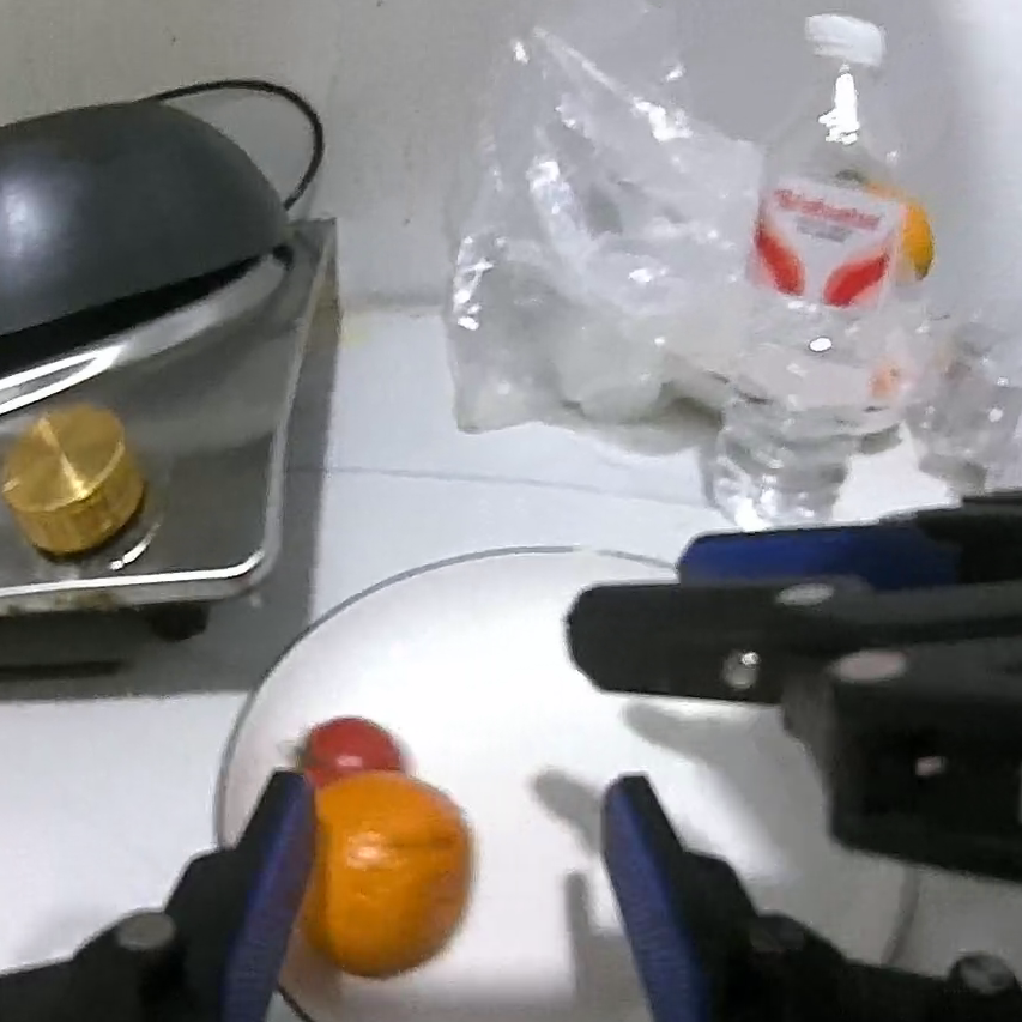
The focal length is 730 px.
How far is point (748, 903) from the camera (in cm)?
8.1
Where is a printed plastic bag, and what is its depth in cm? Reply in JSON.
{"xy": [608, 217], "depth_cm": 29.1}
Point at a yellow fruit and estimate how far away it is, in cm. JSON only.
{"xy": [387, 893], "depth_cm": 13.3}
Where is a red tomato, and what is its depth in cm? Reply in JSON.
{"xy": [348, 747], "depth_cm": 17.9}
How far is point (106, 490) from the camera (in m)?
0.173
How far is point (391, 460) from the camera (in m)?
0.353
